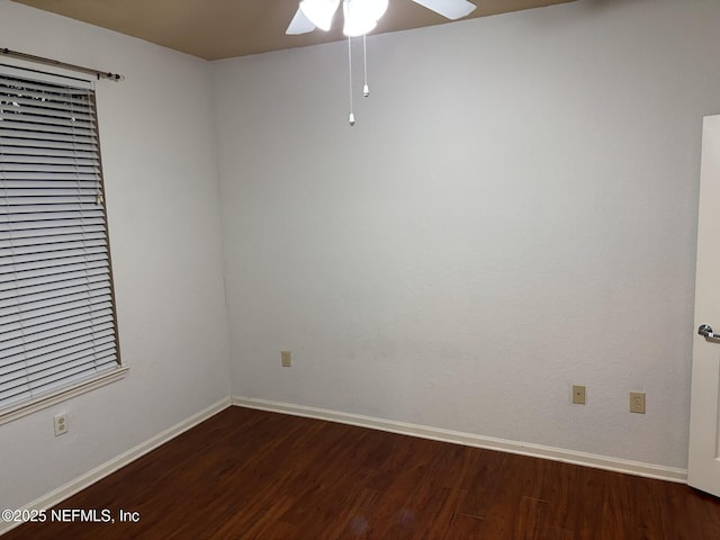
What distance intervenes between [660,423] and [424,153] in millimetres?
1958

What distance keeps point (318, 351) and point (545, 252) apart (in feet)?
5.37

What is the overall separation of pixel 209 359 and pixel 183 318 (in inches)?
16.1

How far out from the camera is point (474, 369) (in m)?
3.21

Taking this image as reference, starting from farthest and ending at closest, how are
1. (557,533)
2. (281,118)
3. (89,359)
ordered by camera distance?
(281,118) > (89,359) > (557,533)

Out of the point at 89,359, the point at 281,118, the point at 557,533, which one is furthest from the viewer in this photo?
the point at 281,118

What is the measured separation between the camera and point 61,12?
2652 mm

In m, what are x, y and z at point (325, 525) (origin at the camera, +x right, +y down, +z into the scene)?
(-0.16, 1.21, 2.51)

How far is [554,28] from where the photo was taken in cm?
278

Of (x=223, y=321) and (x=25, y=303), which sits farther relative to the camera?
(x=223, y=321)

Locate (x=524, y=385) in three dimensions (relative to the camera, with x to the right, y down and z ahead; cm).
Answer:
(96, 67, 309)

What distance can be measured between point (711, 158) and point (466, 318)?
1.47m

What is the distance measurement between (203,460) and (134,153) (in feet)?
6.15

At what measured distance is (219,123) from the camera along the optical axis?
374cm

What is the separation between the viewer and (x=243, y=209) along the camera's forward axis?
3.76 meters

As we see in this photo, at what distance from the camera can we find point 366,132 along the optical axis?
10.8 feet

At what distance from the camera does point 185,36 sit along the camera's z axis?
3.09 metres

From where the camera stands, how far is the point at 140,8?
262 cm

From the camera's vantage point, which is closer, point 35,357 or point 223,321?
point 35,357

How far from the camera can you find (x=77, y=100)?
280 centimetres

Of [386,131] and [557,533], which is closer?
[557,533]

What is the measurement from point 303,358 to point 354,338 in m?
0.44

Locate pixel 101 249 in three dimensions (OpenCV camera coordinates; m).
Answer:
(-1.45, -0.12, 2.97)
